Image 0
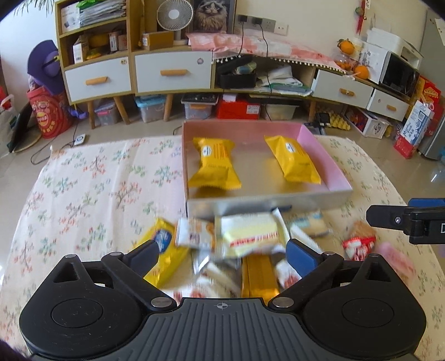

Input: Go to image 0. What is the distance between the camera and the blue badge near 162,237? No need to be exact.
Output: 231 millimetres.
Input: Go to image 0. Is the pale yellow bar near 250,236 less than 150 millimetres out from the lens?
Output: Nope.
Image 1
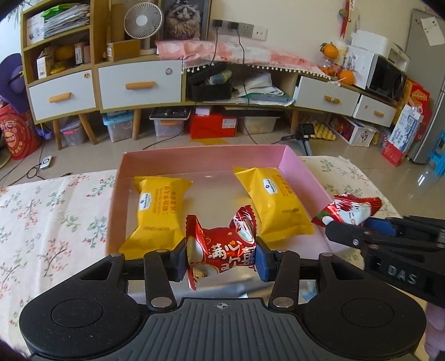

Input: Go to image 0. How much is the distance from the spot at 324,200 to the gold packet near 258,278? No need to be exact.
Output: 157 millimetres.
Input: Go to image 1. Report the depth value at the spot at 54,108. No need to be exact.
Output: 667 millimetres.
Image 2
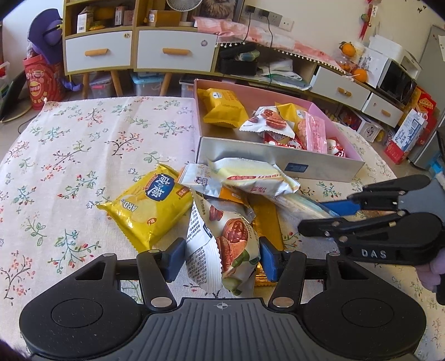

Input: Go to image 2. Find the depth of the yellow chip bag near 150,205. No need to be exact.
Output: 172 millimetres.
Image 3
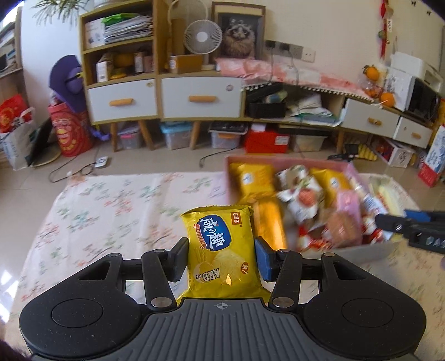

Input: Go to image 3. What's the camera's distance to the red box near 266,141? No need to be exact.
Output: 1048 millimetres.
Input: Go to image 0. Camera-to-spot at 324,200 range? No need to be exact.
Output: 281 millimetres.
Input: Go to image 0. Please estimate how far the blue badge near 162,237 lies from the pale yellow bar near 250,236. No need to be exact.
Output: 102 millimetres.
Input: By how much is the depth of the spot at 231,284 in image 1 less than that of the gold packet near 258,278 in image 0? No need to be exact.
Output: 43 millimetres.
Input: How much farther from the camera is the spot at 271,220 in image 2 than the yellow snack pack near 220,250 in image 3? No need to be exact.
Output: 72 millimetres.
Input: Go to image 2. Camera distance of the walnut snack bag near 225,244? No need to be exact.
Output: 121 millimetres.
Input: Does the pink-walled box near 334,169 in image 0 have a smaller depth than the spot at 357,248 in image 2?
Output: Nope.
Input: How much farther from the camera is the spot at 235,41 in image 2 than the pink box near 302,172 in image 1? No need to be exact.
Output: 491 millimetres.
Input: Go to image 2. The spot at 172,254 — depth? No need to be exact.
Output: 107 millimetres.
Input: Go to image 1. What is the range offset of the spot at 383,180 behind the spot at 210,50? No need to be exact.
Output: 274 millimetres.
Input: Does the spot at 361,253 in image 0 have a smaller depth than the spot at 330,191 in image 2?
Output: Yep.
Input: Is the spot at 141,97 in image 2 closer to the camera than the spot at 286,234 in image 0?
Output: Nope.
